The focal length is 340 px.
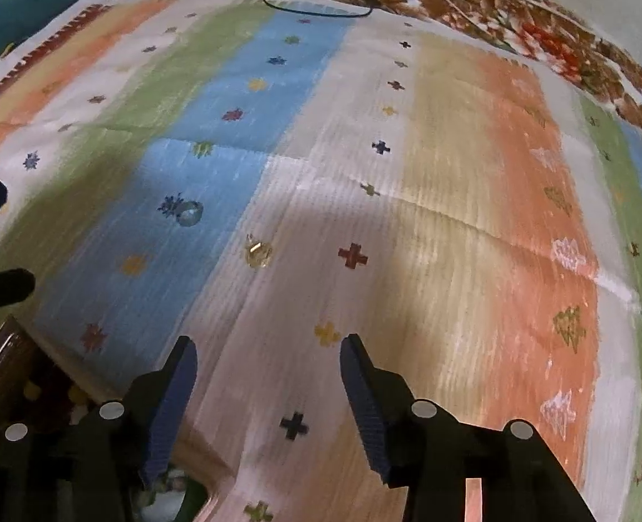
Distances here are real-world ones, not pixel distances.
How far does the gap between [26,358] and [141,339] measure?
0.254ft

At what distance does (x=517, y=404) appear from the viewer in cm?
19.0

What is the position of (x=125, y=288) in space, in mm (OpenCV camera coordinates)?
(-133, 19, 207)

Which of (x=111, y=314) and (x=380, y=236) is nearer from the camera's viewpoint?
(x=111, y=314)

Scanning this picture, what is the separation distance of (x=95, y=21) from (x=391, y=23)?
0.563 m

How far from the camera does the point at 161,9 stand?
0.445 meters

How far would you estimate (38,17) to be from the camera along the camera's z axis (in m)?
0.396

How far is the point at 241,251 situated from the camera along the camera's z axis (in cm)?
22.7

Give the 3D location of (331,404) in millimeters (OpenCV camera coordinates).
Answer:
(8, 80, 181)

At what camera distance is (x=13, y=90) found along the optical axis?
1.085 feet

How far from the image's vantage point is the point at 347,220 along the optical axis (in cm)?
24.4

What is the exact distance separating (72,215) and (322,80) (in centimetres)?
28.5

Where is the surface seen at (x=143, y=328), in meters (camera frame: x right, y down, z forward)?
(-0.112, 0.044, 0.194)

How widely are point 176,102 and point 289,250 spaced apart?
0.218 metres

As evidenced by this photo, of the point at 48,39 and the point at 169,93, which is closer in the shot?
the point at 169,93

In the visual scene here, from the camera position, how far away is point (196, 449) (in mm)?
163

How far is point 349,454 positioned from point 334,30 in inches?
19.36

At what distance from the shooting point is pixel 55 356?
0.122 metres

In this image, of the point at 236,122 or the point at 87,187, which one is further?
the point at 236,122

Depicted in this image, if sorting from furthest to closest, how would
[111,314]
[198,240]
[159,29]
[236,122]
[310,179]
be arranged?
[159,29]
[236,122]
[310,179]
[198,240]
[111,314]

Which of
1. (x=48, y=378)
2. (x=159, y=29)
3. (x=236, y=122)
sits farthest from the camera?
(x=159, y=29)

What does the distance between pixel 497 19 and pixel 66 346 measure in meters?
0.815

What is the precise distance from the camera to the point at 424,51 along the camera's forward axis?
0.399 meters
